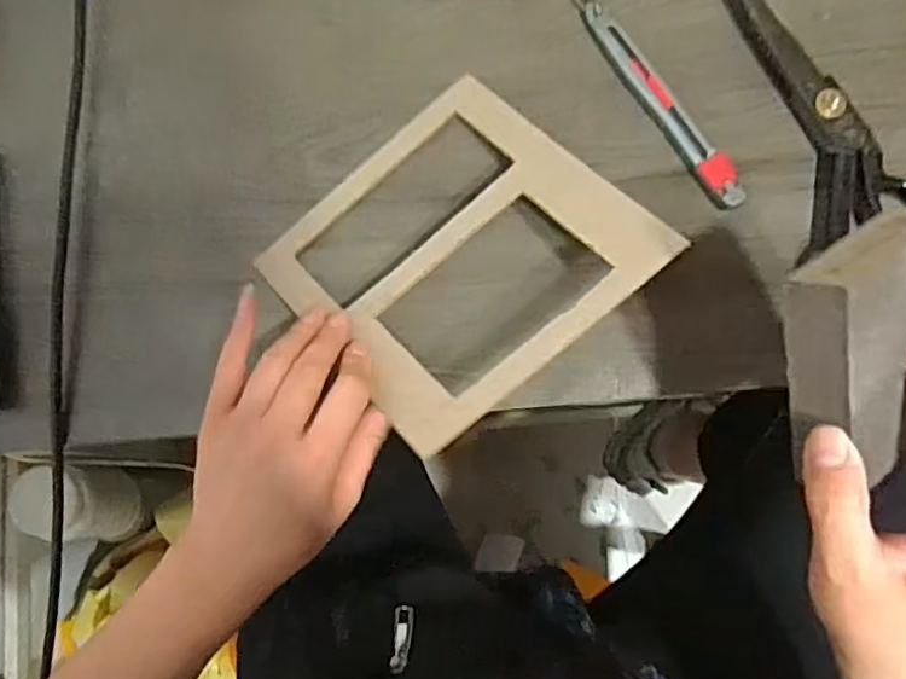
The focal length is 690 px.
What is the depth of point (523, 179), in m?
0.373
